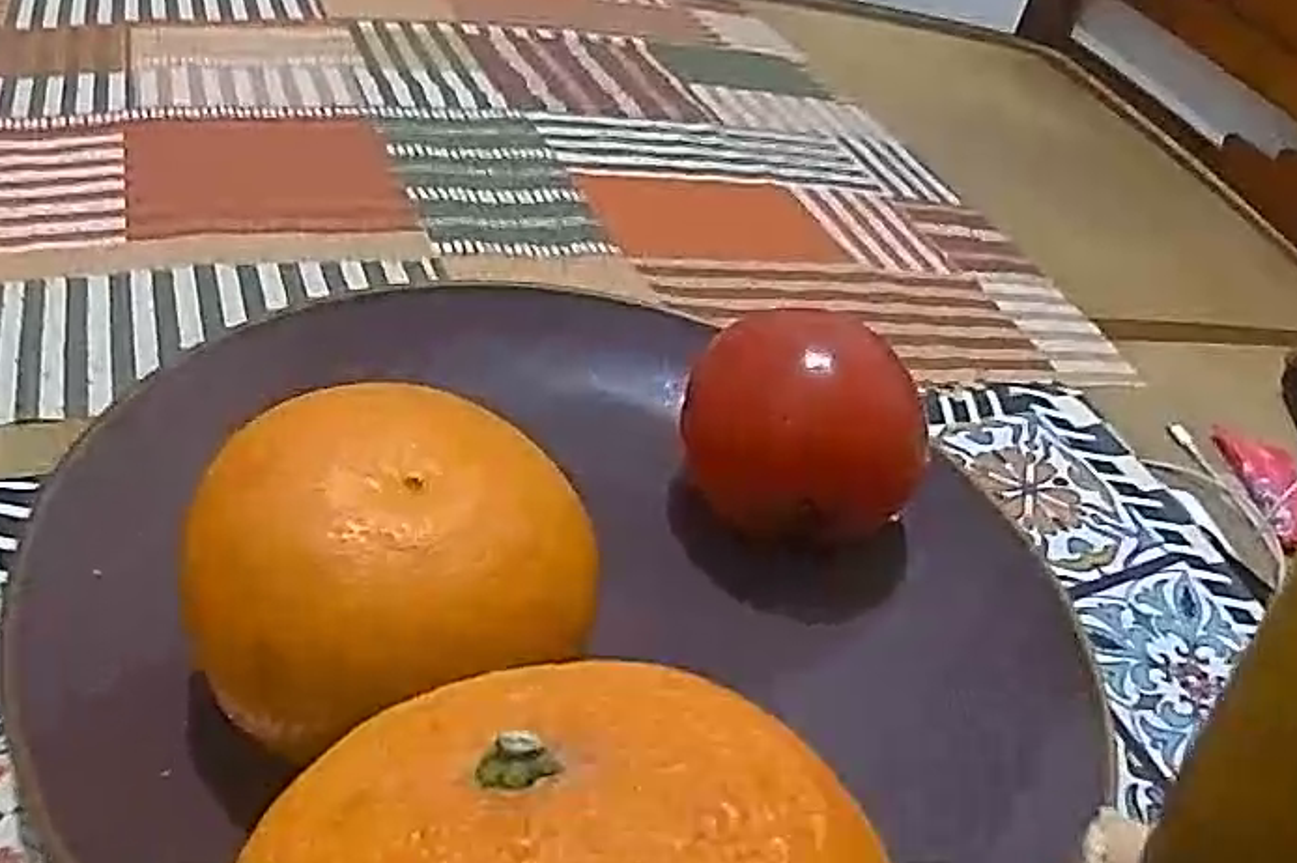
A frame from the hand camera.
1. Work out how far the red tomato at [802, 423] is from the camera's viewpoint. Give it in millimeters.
approx. 209 millimeters
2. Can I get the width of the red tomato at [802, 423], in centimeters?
approx. 4.9 centimeters
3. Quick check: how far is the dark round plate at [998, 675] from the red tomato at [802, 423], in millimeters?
approx. 62 millimeters
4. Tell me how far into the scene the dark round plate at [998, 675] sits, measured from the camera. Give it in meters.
approx. 0.211 meters
